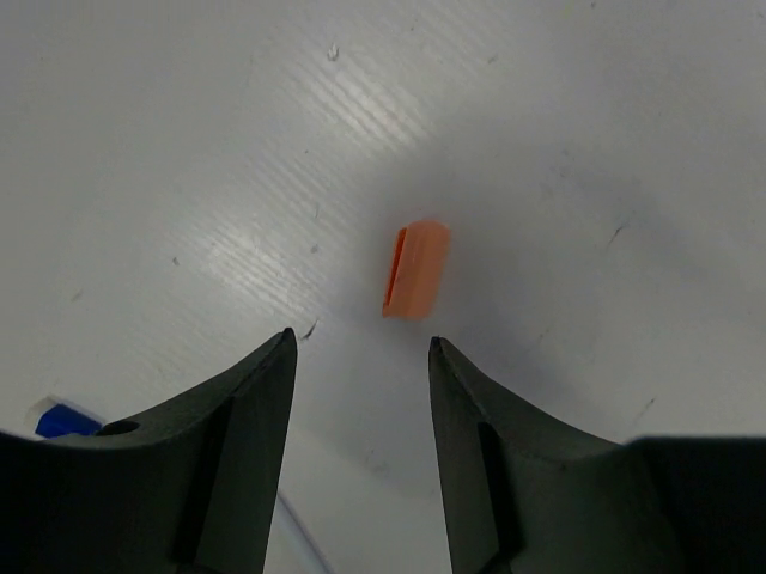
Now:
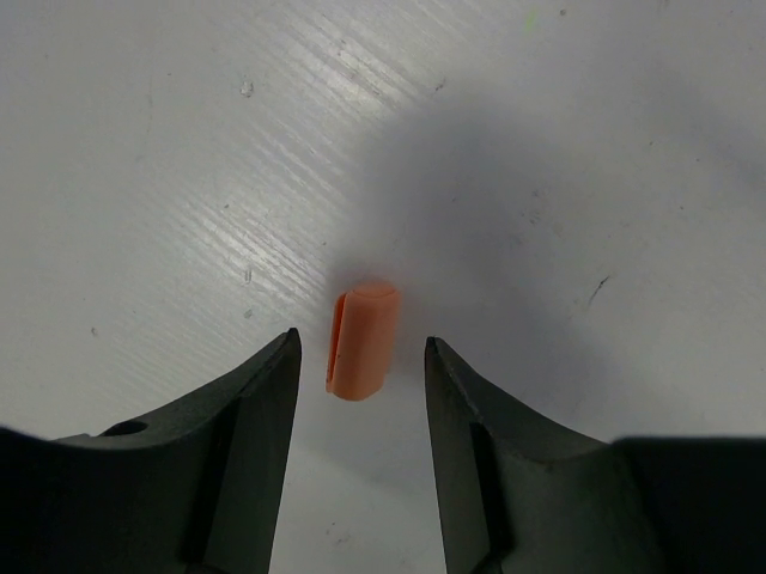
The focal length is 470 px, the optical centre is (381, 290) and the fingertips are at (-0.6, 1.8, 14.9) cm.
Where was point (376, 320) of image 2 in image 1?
[431, 251]
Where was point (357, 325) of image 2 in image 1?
[415, 253]
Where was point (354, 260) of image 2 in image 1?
[412, 201]
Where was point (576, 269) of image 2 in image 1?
[596, 218]
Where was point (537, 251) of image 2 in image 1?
[565, 201]
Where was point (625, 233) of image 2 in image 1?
[637, 189]
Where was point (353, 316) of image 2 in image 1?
[412, 244]
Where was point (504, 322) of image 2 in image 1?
[535, 263]
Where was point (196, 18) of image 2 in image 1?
out of view
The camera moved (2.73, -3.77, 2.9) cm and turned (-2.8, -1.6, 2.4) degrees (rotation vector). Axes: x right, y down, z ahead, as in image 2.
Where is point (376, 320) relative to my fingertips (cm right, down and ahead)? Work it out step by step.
Match in image 1: (431, 251)
Lens distortion: small
Corrected for the turn = (431, 251) rotated by (2.8, 1.6, -2.4) degrees = (442, 225)
Disparity in y = 225 - 320 = -95 px
Pixels from centre = 225 - 290 = -65 px
Depth = (focal length * move down - pixels from centre * move ahead) / disparity = (470 * (-3.77) - (-65) * 2.9) / (-95) = (-1771.9 - (-188.5)) / (-95) = -1583.4 / (-95) = 16.7 cm
Right of the camera = (x - centre x) * depth / focal length = (376 - 381) * 16.7 / 470 = -0.2 cm
Down from the camera = (y - centre y) * depth / focal length = (320 - 290) * 16.7 / 470 = 1.1 cm
Offset = (right, down, depth) - fingertips = (-0.2, 1.1, 16.7) - (-0.6, 1.8, 14.9) = (0.4, -0.7, 1.8) cm
Between the fingers? no
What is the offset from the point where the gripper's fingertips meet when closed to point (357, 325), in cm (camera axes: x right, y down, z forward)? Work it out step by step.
Match in image 1: (415, 253)
Lens distortion: small
Corrected for the turn = (415, 253) rotated by (2.8, 1.6, -2.4) degrees = (426, 228)
Disparity in y = 228 - 325 = -97 px
Pixels from centre = 228 - 290 = -62 px
Depth = (focal length * move down - pixels from centre * move ahead) / disparity = (470 * (-3.77) - (-62) * 2.9) / (-97) = (-1771.9 - (-179.8)) / (-97) = -1592.1 / (-97) = 16.4 cm
Right of the camera = (x - centre x) * depth / focal length = (357 - 381) * 16.4 / 470 = -0.8 cm
Down from the camera = (y - centre y) * depth / focal length = (325 - 290) * 16.4 / 470 = 1.2 cm
Offset = (right, down, depth) - fingertips = (-0.8, 1.2, 16.4) - (-0.6, 1.8, 14.9) = (-0.2, -0.6, 1.5) cm
Between the fingers? maybe
